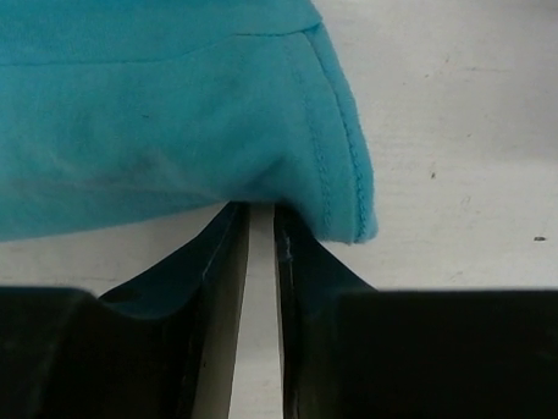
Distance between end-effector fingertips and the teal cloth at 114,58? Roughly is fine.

6 centimeters

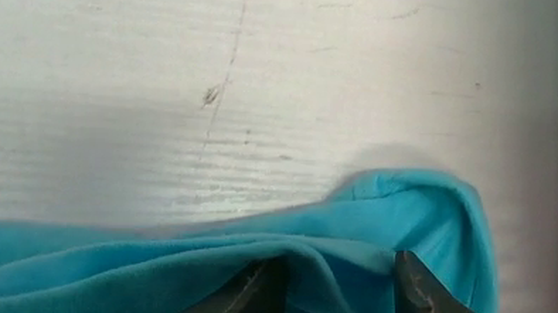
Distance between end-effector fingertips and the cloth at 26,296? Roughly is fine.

7 centimeters

